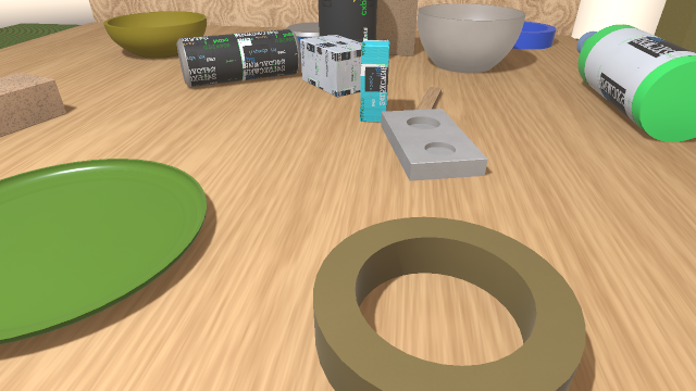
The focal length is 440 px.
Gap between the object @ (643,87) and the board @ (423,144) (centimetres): 15 centimeters
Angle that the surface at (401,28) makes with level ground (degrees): 90 degrees
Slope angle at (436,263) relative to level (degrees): 90 degrees
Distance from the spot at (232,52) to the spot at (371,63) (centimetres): 18 centimeters
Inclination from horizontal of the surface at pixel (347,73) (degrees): 90 degrees
